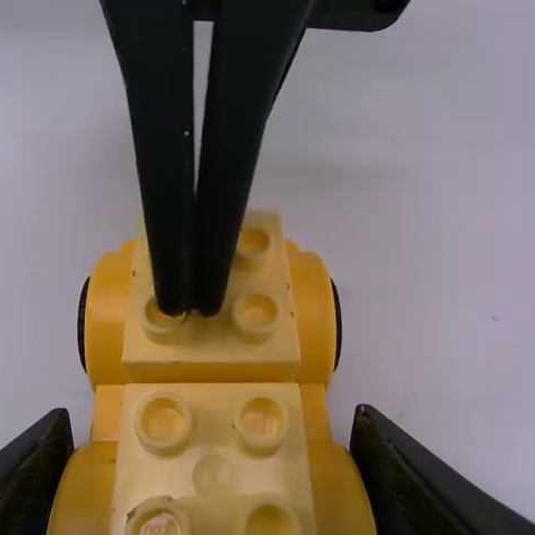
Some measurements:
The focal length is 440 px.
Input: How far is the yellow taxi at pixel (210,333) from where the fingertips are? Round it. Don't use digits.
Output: one inch
